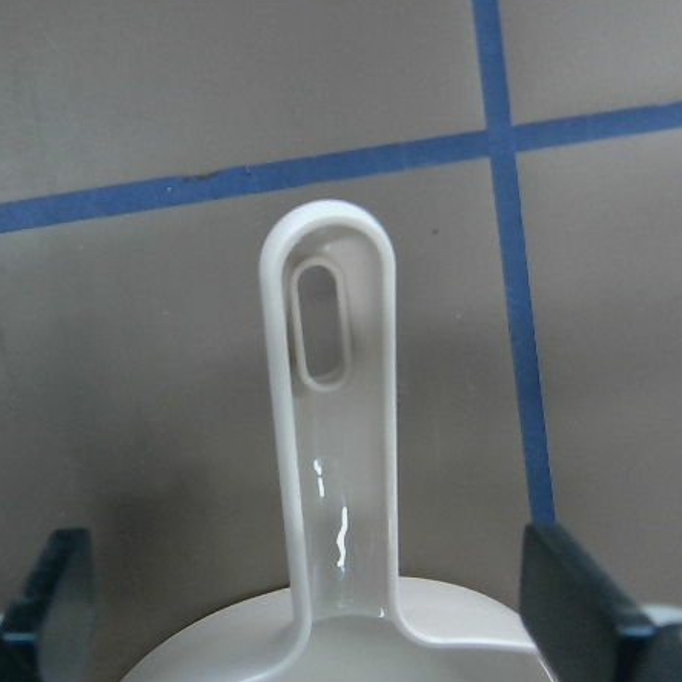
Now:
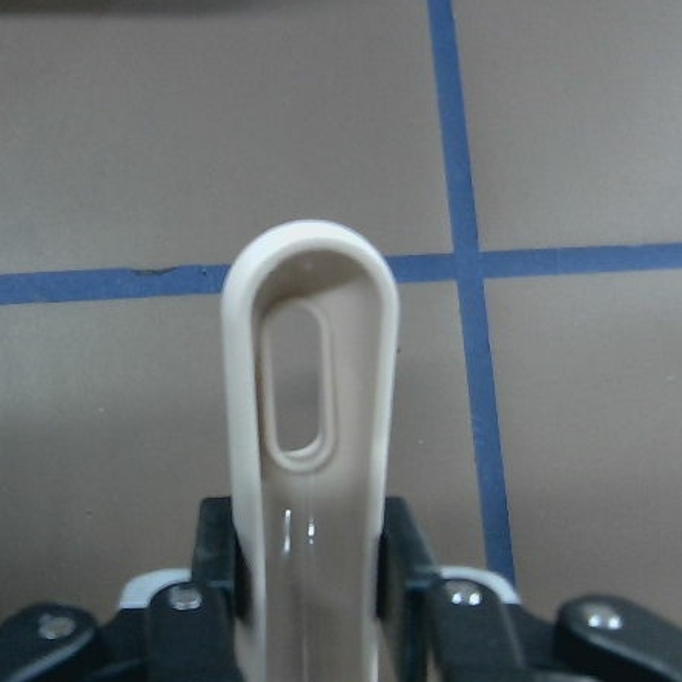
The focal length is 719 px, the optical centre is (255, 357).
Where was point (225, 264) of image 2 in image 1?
[267, 163]
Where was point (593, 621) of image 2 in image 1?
on the gripper
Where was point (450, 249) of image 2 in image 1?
[483, 126]
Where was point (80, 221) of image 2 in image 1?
[126, 134]
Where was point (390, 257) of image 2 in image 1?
[425, 140]
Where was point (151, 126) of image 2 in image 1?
[183, 30]
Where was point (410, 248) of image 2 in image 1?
[446, 128]
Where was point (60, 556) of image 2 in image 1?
[146, 443]
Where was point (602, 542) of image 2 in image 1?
[630, 392]
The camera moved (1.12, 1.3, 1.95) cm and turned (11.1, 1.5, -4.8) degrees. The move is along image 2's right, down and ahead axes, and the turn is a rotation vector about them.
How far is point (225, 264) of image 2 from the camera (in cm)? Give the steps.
Match in image 1: (267, 163)
Lens distortion: small
Corrected for the turn = (267, 163) rotated by (-11.1, -1.5, 4.8) degrees = (258, 307)
Disparity in y = 307 − 264 = 43 px
Pixels from centre = 307 − 357 = -50 px
Depth = (focal length × move down − pixels from centre × move ahead) ÷ disparity = (719 × 1.3 − (-50) × 1.95) ÷ 43 = (934.7 − (-97.5)) ÷ 43 = 1032.2 ÷ 43 = 24.0 cm
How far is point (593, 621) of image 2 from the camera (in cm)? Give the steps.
Match in image 1: it moves with the camera, so can't triangulate
Depth by eye ≈ 10.2 cm
